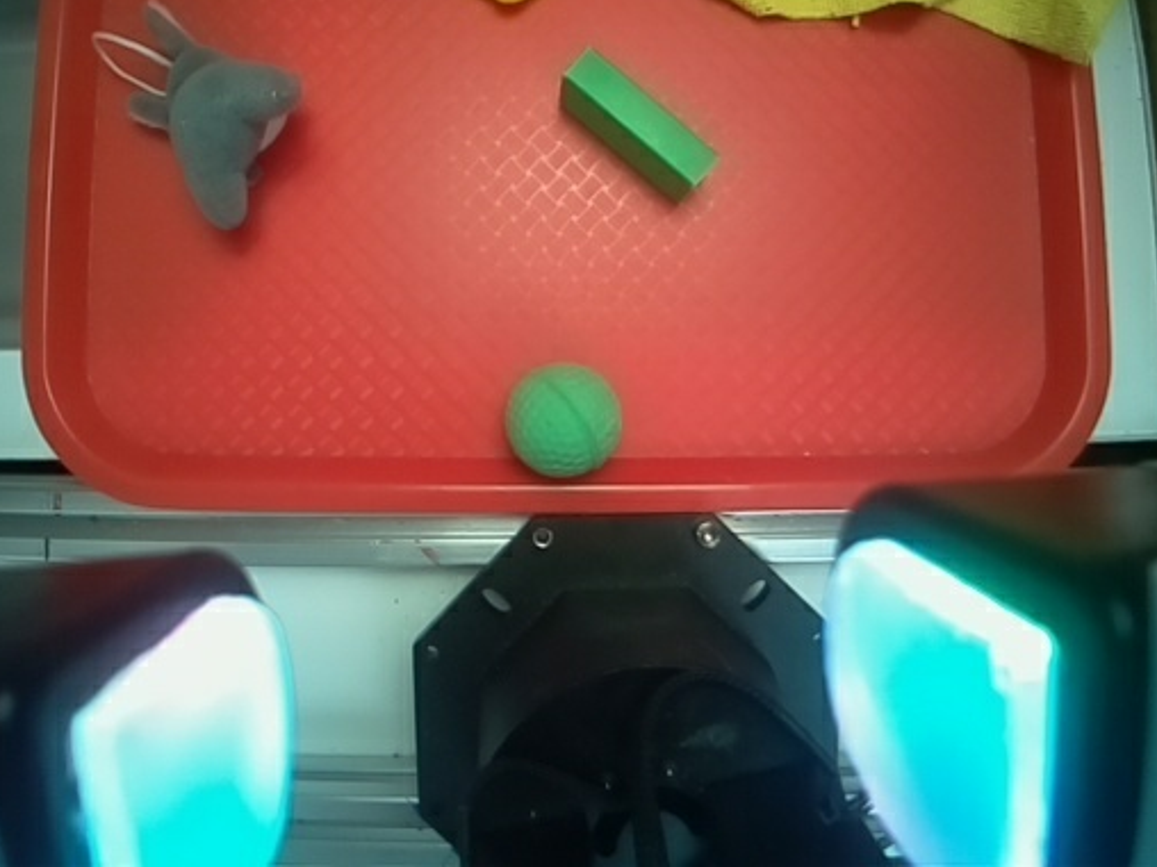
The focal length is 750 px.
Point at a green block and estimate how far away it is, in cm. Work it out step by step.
Position in the image: (638, 121)
Edges: (568, 69), (701, 183)
Apparent size = √((701 − 568)² + (183 − 69)²) = 175 px
Actual size ≈ 6.0 cm
Depth = focal length × actual size / apparent size = 750 × 6.0 / 175 = 25.7 cm
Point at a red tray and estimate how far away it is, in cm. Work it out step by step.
Position in the image: (900, 344)
Edges: (33, 144), (1094, 144)
Apparent size = 1094 − 33 = 1061 px
Actual size ≈ 40.3 cm
Depth = focal length × actual size / apparent size = 750 × 40.3 / 1061 = 28.5 cm
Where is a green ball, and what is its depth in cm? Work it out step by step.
Position in the image: (563, 417)
Edges: (506, 422), (620, 422)
Apparent size = 620 − 506 = 114 px
Actual size ≈ 3.8 cm
Depth = focal length × actual size / apparent size = 750 × 3.8 / 114 = 25.0 cm
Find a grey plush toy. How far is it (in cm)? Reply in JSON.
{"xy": [217, 126], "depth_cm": 24.5}
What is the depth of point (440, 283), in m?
0.281
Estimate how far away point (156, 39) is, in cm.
28.5
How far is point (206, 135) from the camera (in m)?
0.245
